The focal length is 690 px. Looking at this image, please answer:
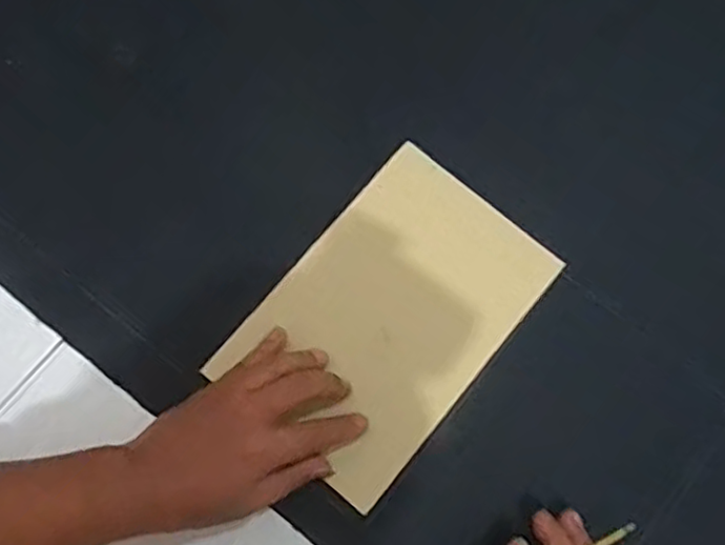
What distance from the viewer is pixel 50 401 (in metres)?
0.478

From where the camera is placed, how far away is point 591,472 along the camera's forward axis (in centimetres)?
48.2

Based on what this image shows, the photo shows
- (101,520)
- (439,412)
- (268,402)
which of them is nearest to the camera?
(101,520)

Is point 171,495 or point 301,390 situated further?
point 301,390

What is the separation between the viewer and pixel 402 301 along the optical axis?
50.1 centimetres

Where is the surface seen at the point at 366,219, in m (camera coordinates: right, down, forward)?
(0.003, -0.039, 0.509)

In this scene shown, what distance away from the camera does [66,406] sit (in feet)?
1.569

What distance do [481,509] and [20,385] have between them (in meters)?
0.329

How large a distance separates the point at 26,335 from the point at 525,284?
358mm

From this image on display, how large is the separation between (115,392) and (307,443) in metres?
0.149

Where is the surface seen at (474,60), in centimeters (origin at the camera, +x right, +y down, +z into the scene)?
(10.1, -19.2, 62.4)

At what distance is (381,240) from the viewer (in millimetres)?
508

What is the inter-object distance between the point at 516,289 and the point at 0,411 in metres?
0.371

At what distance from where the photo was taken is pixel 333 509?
18.17 inches

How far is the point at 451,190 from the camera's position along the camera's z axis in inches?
20.42

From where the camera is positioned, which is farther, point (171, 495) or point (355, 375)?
point (355, 375)

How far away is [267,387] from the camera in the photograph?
1.443 ft

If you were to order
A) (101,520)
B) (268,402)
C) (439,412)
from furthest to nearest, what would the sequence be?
(439,412), (268,402), (101,520)

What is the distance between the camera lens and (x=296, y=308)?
0.488 meters

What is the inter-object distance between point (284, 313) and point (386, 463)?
0.411 feet

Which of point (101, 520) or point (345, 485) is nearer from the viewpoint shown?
point (101, 520)

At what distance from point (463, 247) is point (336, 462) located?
0.590 feet

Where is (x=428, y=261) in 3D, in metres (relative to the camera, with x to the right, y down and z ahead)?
(0.049, -0.008, 0.509)
